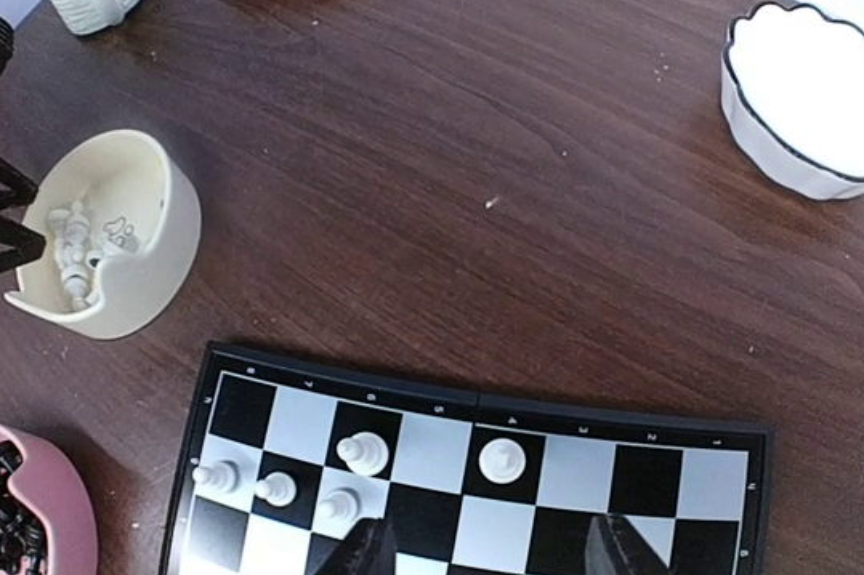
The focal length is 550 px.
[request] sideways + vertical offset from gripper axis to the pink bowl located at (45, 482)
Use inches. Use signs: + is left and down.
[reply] +9.1, +4.1
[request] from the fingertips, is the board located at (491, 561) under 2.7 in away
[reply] No
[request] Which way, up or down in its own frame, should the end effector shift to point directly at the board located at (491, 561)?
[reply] down
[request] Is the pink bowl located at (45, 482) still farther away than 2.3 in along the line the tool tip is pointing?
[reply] Yes
